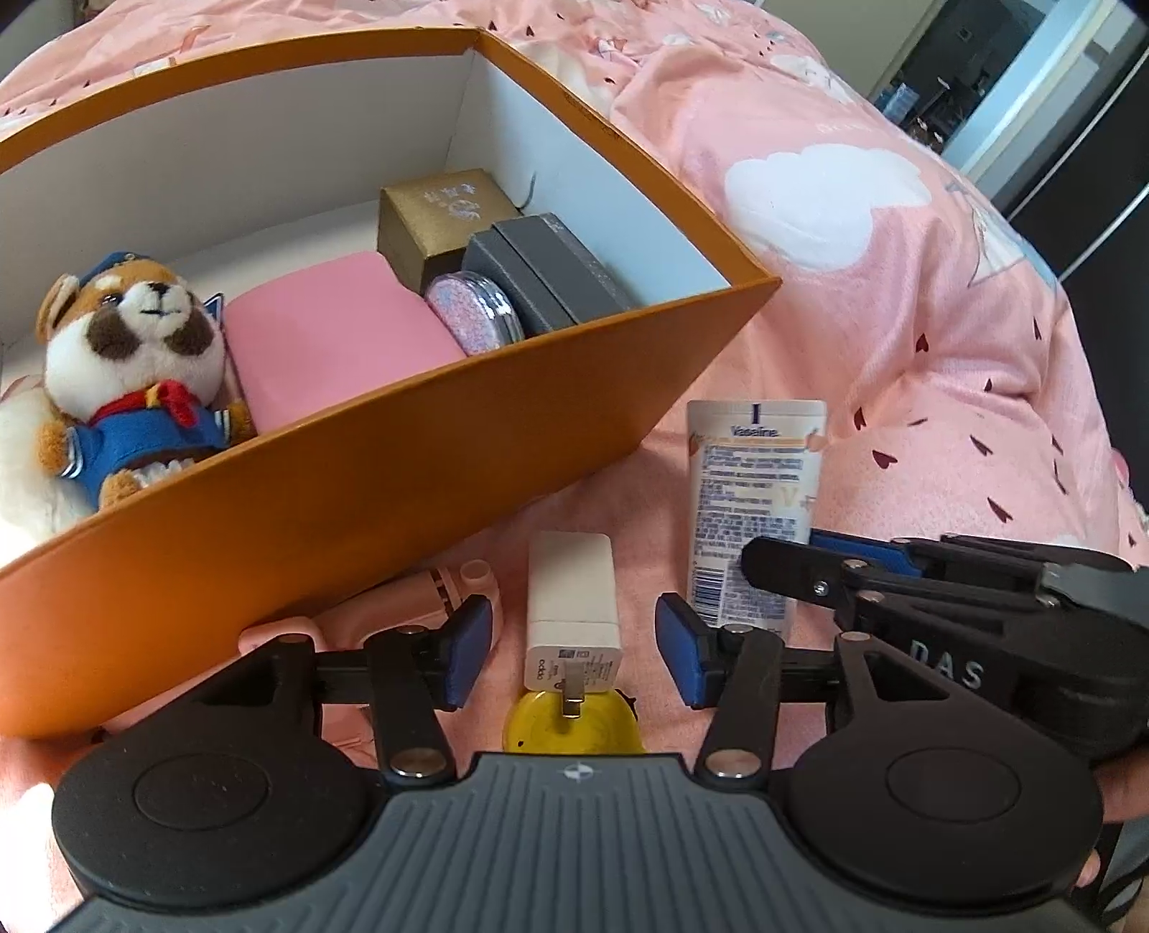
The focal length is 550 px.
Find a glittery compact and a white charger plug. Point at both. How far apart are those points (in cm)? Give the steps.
Glittery compact: at (471, 316), depth ~ 17.7 cm
White charger plug: at (573, 589), depth ~ 17.9 cm
Gap in the image plane ~ 9.8 cm
Depth gap = 17.9 - 17.7 = 0.2 cm
Distance = sqrt(gap in the image plane**2 + depth gap**2) = sqrt(9.8**2 + 0.2**2) = 9.8 cm
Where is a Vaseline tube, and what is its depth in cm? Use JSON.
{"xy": [747, 489], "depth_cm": 18.9}
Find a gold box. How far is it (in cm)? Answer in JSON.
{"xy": [439, 216], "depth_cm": 22.5}
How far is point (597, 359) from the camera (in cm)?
13.2
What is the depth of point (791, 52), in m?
0.783
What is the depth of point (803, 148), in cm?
29.7
